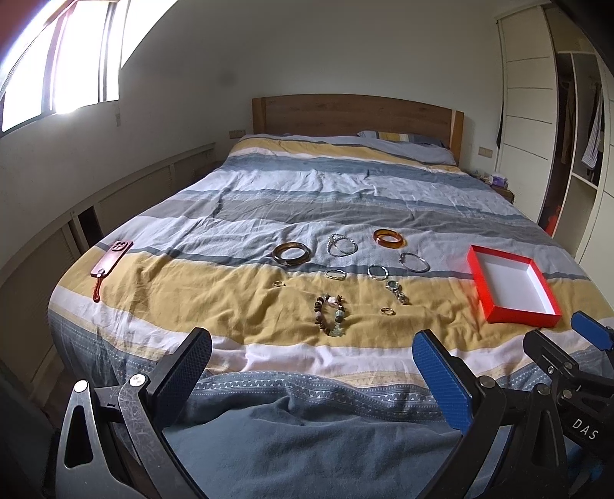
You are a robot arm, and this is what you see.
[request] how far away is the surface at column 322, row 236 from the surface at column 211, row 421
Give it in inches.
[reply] 17.4 in.
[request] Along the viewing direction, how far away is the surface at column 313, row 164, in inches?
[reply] 48.9 in.
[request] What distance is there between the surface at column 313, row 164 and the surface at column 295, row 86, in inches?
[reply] 40.9 in.
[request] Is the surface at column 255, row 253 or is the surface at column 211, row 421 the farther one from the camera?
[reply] The surface at column 255, row 253.
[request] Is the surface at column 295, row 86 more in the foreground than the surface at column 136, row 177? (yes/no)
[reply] No.
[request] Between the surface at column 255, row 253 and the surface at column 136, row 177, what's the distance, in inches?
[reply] 51.8 in.
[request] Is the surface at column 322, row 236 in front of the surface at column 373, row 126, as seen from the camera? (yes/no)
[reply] Yes.
